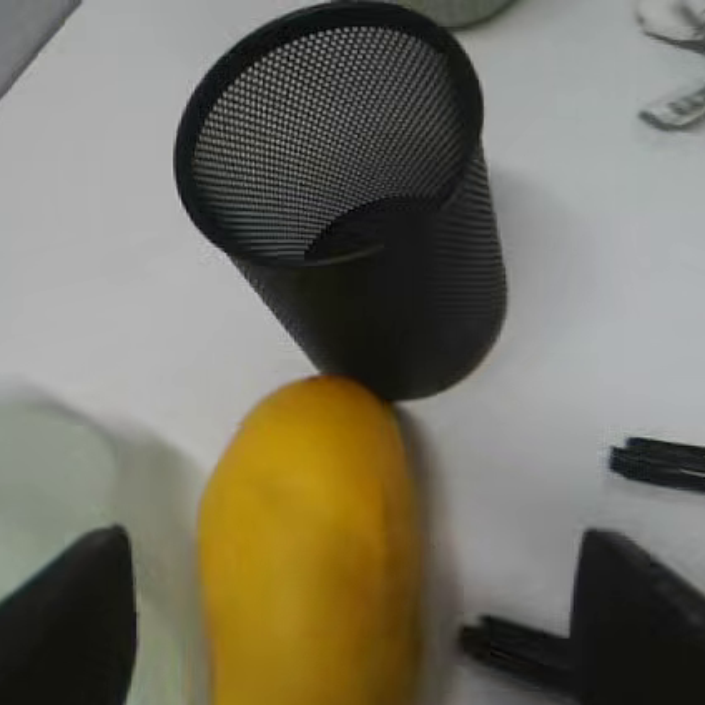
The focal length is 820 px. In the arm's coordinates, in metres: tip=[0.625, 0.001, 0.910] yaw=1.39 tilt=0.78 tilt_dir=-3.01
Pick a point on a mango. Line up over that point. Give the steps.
Mango: pixel (306, 582)
Where the gripper would land: (471, 650)
Offset right in the image ≈ -0.035 m
Offset up in the image ≈ 0.014 m
Image right, in the arm's axes = (cos(yaw), sin(yaw)) = (cos(1.39), sin(1.39)) = (0.180, 0.984)
Image up, in the arm's axes = (-sin(yaw), cos(yaw)) = (-0.984, 0.180)
Move = offset right * image right + offset up * image up = -0.035 * (0.180, 0.984) + 0.014 * (-0.984, 0.180) = (-0.020, -0.032) m
Goal = tip + move = (0.625, 0.001) + (-0.020, -0.032) = (0.605, -0.031) m
Length of the move = sqrt((-0.020)^2 + (-0.032)^2) = 0.038 m
Lined up before moving (within 0.02 m)? 0.038 >= 0.02, so no
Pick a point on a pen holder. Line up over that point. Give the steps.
Pen holder: pixel (348, 200)
Where the gripper would land: (471, 650)
Offset right in the image ≈ -0.035 m
Offset up in the image ≈ 0.151 m
Image right, in the arm's axes = (cos(yaw), sin(yaw)) = (cos(1.39), sin(1.39)) = (0.180, 0.984)
Image up, in the arm's axes = (-sin(yaw), cos(yaw)) = (-0.984, 0.180)
Move = offset right * image right + offset up * image up = -0.035 * (0.180, 0.984) + 0.151 * (-0.984, 0.180) = (-0.155, -0.007) m
Goal = tip + move = (0.625, 0.001) + (-0.155, -0.007) = (0.470, -0.006) m
Length of the move = sqrt((-0.155)^2 + (-0.007)^2) = 0.155 m
Lined up before moving (within 0.02 m)? 0.155 >= 0.02, so no
